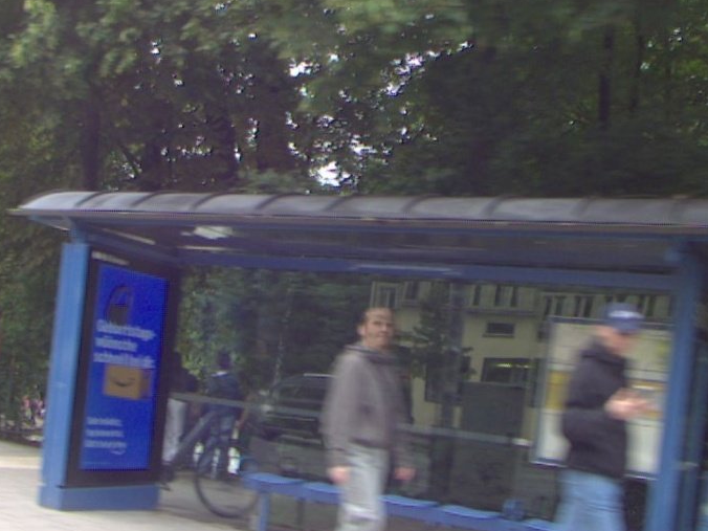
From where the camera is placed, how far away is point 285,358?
9696 mm

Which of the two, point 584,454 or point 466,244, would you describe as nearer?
point 584,454

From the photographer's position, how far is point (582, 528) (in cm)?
514

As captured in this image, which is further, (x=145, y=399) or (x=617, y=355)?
(x=145, y=399)

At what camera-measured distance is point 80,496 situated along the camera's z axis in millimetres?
8180

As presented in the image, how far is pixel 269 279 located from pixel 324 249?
1.14 m

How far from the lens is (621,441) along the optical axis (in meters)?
5.24

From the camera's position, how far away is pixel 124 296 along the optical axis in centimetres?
868

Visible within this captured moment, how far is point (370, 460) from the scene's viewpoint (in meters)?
5.64

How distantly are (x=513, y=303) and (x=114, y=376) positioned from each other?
3.38 m

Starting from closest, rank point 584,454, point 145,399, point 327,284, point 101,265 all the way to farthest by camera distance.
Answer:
point 584,454
point 101,265
point 145,399
point 327,284

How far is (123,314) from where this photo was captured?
10503mm

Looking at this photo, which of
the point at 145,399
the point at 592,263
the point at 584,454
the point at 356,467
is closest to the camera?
the point at 584,454

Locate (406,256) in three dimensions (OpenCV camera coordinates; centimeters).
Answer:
(40, -6, 846)

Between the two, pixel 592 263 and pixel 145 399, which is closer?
pixel 592 263

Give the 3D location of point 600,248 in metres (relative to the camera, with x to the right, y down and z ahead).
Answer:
(1.71, -0.10, 7.49)

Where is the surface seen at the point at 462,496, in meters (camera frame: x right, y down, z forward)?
(0.90, 1.88, 8.70)

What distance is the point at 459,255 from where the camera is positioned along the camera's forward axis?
8.22 meters

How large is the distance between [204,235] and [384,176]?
171cm

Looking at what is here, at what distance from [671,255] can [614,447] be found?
2.67m

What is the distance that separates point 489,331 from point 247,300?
2247 millimetres

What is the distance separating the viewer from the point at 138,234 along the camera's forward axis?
8921mm

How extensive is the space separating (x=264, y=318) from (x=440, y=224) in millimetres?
3388
